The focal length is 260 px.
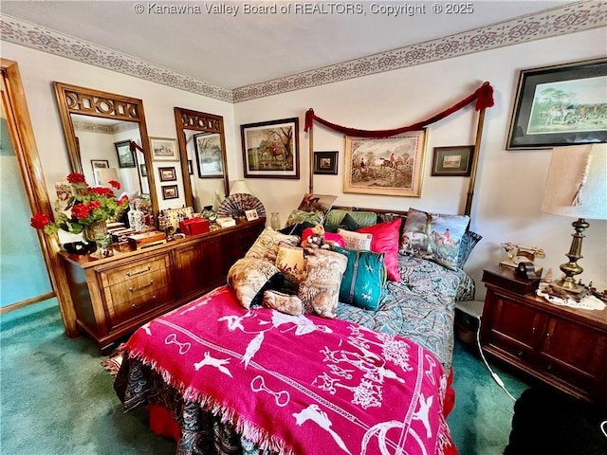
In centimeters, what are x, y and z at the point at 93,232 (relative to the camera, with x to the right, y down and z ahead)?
(-169, 4, 205)

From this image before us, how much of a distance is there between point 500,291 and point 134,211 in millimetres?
3156

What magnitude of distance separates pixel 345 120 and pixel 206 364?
8.29 ft

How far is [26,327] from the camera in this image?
2377 mm

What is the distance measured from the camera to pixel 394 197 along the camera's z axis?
260 centimetres

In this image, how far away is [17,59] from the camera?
1.83 m

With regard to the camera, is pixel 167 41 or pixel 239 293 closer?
pixel 239 293

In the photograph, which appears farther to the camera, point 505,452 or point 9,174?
point 9,174

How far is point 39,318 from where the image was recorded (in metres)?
2.53

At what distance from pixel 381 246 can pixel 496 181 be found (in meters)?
1.10

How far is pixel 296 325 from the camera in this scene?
1360 mm

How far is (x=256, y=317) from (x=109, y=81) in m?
2.50

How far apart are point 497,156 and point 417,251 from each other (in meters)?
0.99

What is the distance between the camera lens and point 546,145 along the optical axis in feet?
6.10

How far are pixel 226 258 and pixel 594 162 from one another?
3016 mm

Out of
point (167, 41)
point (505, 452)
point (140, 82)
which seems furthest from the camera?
point (140, 82)

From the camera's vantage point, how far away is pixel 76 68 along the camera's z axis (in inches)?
82.4

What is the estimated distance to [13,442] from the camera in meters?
1.40

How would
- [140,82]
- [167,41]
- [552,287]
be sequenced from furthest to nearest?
[140,82] > [167,41] > [552,287]

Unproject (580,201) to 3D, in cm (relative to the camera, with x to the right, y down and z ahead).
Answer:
(154, -15, 142)

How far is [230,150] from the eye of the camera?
357cm

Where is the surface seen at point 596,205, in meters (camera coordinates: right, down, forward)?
(1.59, -0.12, 1.39)

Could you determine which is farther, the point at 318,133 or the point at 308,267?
the point at 318,133
